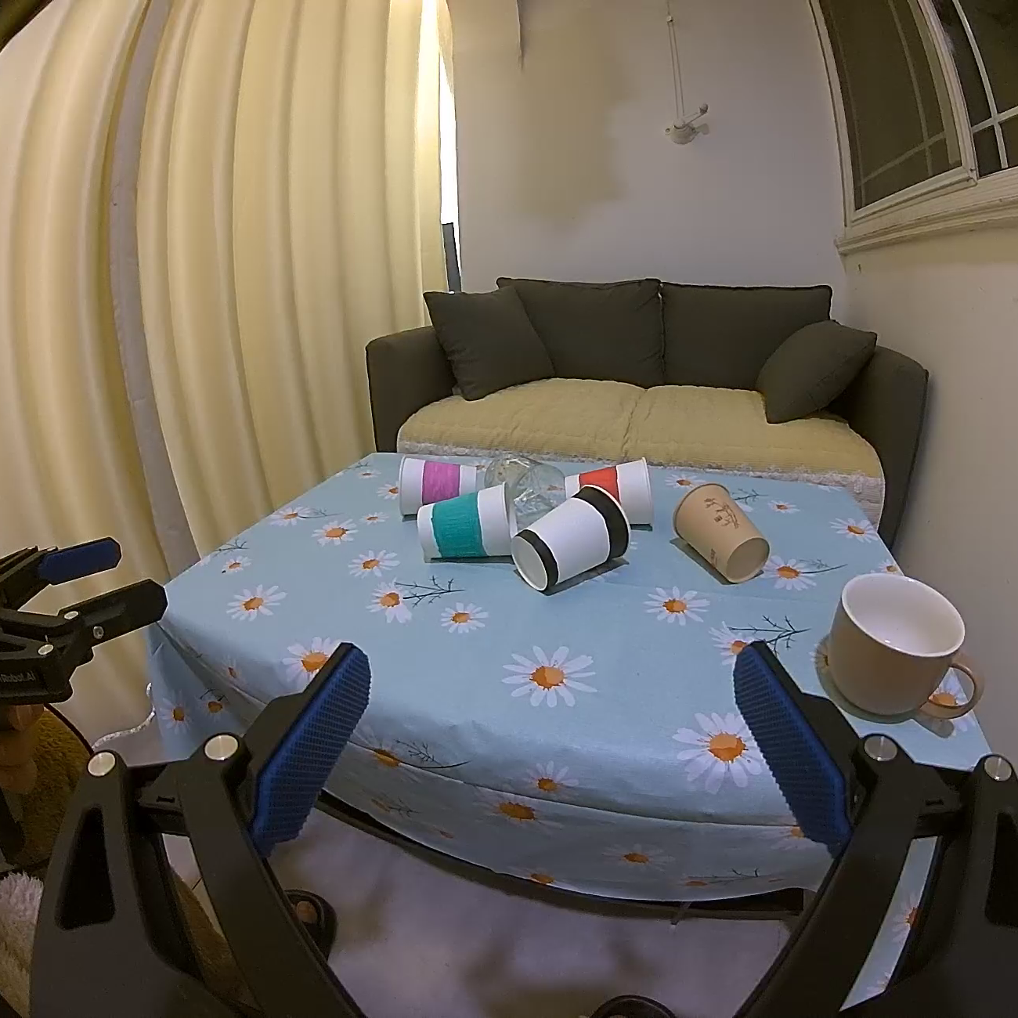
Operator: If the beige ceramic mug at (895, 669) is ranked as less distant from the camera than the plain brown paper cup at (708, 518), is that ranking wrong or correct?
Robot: Correct.
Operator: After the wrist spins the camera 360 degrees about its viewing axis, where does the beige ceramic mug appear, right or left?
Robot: Right.
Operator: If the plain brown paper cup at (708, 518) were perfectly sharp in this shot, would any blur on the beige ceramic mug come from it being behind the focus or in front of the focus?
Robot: In front of the focus.
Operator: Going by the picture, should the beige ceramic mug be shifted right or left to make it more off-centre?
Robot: Right.
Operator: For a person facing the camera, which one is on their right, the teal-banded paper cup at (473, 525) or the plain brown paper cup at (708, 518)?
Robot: The teal-banded paper cup.
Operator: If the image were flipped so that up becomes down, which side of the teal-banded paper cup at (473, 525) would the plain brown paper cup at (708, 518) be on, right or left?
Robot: Right.
